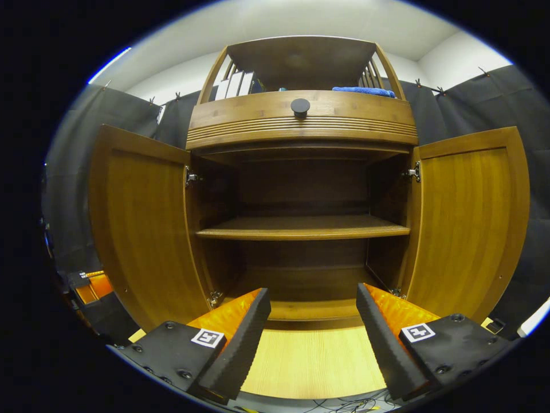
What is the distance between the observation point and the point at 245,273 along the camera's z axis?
0.829m

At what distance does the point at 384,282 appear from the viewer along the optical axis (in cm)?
54.3

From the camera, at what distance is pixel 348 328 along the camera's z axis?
46.2 cm

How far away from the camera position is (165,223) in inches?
14.69

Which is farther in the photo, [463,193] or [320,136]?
[320,136]

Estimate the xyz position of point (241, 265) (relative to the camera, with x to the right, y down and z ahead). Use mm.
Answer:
(-171, 318, 838)

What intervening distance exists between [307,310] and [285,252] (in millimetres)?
398

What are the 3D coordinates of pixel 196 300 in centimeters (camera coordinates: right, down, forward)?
(-24.0, 29.7, 43.1)

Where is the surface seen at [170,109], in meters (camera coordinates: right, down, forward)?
(-0.947, -0.924, 1.171)

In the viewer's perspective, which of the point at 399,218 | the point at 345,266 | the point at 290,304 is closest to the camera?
the point at 399,218

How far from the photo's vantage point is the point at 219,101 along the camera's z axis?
40.3 centimetres

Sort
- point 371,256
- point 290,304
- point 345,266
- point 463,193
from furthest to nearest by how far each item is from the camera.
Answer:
point 345,266 → point 371,256 → point 290,304 → point 463,193

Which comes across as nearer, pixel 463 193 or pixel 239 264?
pixel 463 193

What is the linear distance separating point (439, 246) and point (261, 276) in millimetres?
727

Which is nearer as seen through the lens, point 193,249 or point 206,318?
point 206,318

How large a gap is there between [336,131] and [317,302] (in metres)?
0.601

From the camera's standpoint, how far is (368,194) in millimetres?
761

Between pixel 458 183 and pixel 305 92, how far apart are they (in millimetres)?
424

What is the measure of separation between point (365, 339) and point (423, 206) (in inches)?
19.81

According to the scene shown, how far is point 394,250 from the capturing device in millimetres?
485

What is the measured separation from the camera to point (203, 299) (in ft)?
1.506

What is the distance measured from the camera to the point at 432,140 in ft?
2.590

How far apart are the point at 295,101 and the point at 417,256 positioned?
51.9 centimetres
